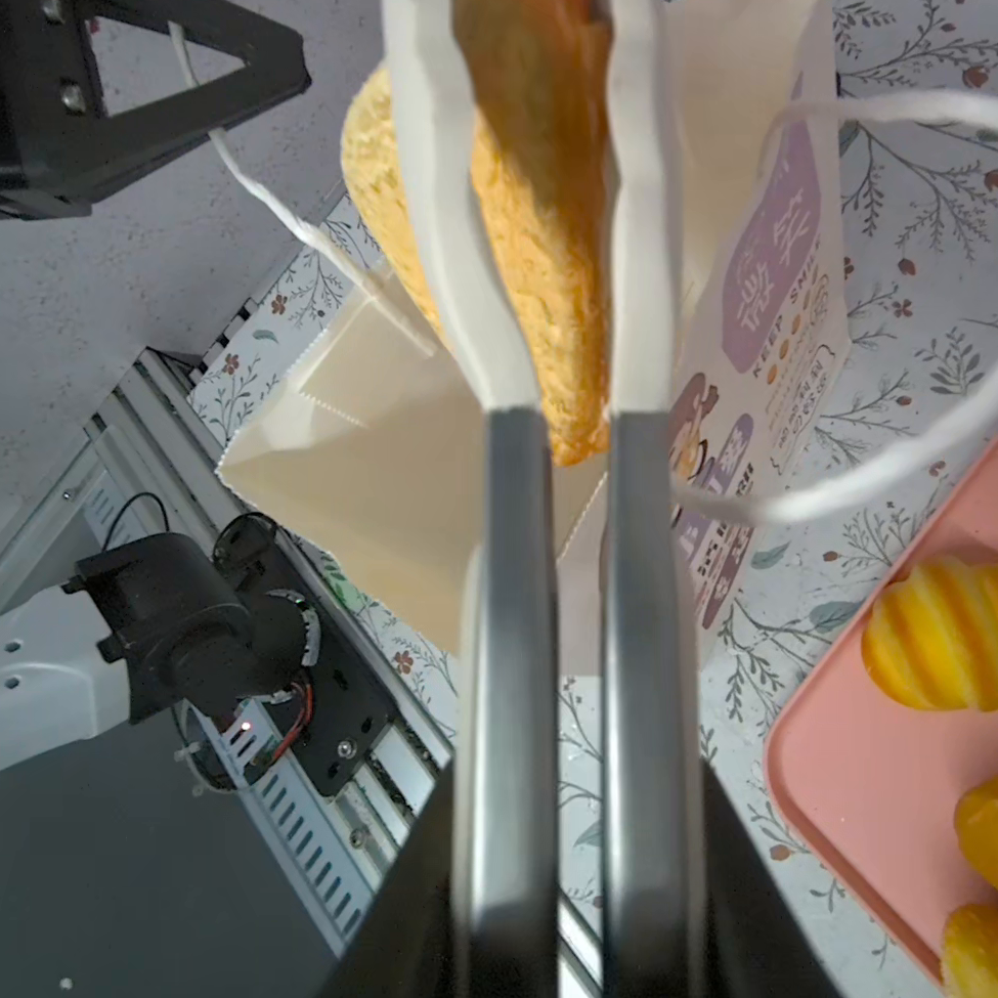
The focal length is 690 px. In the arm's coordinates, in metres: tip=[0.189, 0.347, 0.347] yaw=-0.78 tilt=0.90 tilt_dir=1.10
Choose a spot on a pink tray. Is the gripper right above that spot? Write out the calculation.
Pink tray: pixel (859, 764)
Spot straight below the gripper: (786, 718)
Gap right in the picture ≈ 0.033 m
Gap up in the picture ≈ -0.021 m
Picture right, in the arm's axes = (cos(yaw), sin(yaw)) = (cos(-0.78), sin(-0.78)) = (0.711, -0.703)
Picture up, in the arm's axes = (-sin(yaw), cos(yaw)) = (0.703, 0.711)
Move = gap right · picture right + gap up · picture up = 0.033 · (0.711, -0.703) + (-0.021) · (0.703, 0.711) = (0.009, -0.038) m
New position = tip + move = (0.189, 0.347) + (0.009, -0.038) = (0.198, 0.309) m
Length of the move = √(0.009² + (-0.038)²) = 0.039 m
Lined up (within 0.02 m)? 0.039 ≥ 0.02, so no
